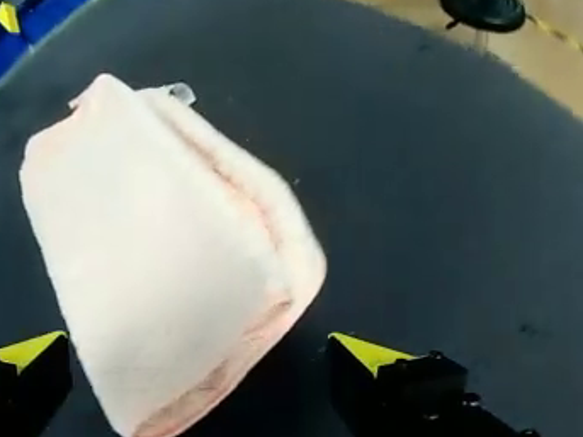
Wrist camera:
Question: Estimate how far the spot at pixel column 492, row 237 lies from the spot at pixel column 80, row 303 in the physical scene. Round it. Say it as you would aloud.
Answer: Thirty centimetres.

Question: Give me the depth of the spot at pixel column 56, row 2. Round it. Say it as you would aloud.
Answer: One hundred twenty-one centimetres.

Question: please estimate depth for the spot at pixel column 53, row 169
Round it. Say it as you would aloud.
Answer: Thirty-two centimetres.

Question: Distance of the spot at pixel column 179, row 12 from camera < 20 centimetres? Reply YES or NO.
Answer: NO.

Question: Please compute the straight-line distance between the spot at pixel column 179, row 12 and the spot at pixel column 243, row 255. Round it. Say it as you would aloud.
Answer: Forty-six centimetres.

